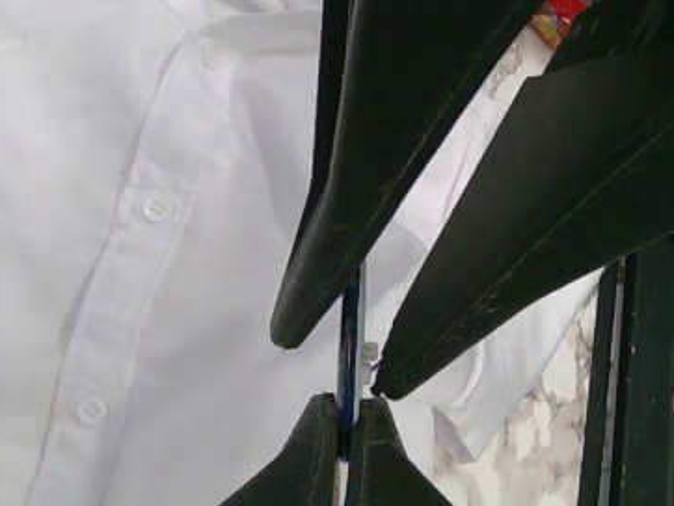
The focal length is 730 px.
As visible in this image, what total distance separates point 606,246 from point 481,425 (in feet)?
0.953

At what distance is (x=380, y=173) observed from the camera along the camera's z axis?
95 millimetres

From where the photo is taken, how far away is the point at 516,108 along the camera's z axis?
0.429 feet

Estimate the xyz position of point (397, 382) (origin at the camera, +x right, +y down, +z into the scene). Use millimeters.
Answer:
(11, 23, 128)

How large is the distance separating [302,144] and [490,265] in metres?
0.231

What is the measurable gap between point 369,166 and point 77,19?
26.1 cm

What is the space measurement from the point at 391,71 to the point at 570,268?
0.125 feet

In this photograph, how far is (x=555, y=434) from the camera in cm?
41.8

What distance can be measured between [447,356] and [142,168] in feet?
0.718

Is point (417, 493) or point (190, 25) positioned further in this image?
point (190, 25)

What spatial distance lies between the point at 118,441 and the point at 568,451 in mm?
264

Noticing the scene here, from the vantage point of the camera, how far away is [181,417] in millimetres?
302

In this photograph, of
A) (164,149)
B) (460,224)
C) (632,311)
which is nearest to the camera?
(460,224)

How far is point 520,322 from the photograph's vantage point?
1.315 feet

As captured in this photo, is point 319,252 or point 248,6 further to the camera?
point 248,6

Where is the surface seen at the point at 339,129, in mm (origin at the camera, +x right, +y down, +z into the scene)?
(1, -15, 93)

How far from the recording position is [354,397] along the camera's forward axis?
0.412 feet

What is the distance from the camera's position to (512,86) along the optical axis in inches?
18.94

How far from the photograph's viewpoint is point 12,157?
30.2 cm

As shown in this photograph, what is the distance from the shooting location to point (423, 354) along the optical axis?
0.395 ft

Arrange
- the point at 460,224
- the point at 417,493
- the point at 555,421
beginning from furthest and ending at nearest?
1. the point at 555,421
2. the point at 460,224
3. the point at 417,493

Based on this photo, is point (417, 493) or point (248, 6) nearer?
point (417, 493)

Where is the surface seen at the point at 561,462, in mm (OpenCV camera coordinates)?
(133, 124, 415)
